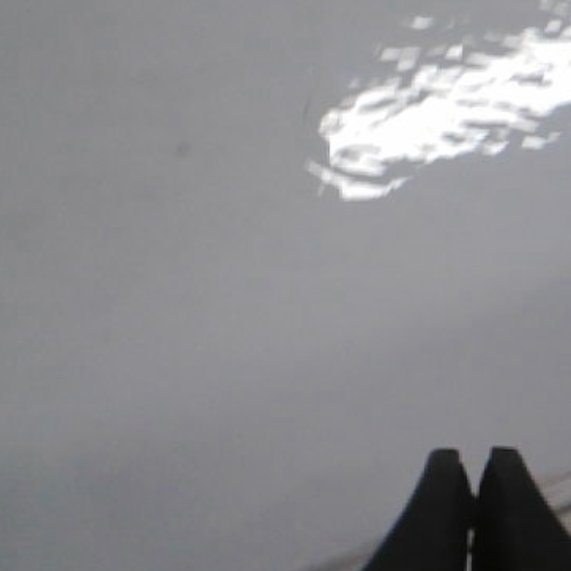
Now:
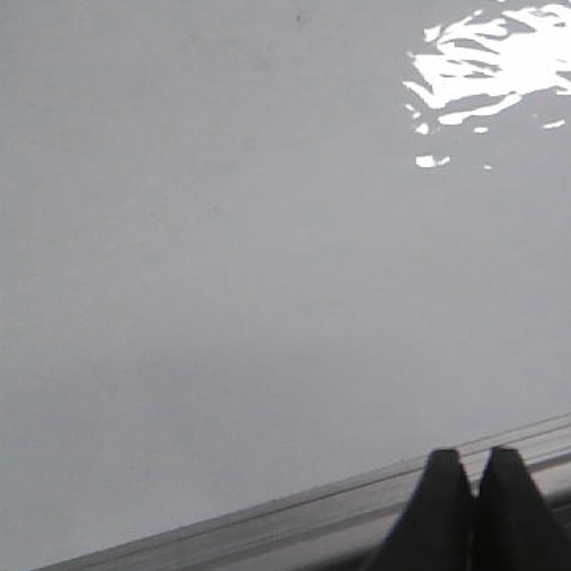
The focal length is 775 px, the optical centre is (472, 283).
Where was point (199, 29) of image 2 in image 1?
[82, 170]
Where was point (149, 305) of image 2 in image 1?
[42, 451]
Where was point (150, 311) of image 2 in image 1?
[44, 457]
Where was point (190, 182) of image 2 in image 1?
[79, 322]
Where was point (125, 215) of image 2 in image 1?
[13, 361]
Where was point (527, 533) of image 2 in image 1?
on the gripper
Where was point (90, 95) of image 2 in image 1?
out of view
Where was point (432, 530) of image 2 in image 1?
on the gripper
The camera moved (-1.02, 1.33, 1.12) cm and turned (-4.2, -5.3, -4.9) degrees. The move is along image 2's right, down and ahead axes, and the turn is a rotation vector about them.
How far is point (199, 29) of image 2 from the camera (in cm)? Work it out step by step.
Match in image 1: (82, 170)
Lens distortion: small
With the camera's turn undone = (82, 170) rotated by (4.2, 5.3, 4.9) degrees = (176, 88)
Shift in y = 88 - 29 = 59 px
Pixels from centre = 88 - 283 = -195 px
Depth = (focal length * move down - pixels from centre * move ahead) / shift = (775 * 1.33 - (-195) * 1.12) / 59 = (1030.75 - (-218.4)) / 59 = 1249.15 / 59 = 21.2 cm
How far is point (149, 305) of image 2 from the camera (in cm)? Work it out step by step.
Match in image 1: (42, 451)
Lens distortion: small
With the camera's turn undone = (42, 451) rotated by (4.2, 5.3, 4.9) degrees = (126, 354)
Shift in y = 354 - 305 = 49 px
Pixels from centre = 354 - 283 = 71 px
Depth = (focal length * move down - pixels from centre * move ahead) / shift = (775 * 1.33 - 71 * 1.12) / 49 = (1030.75 - 79.52) / 49 = 951.23 / 49 = 19.4 cm
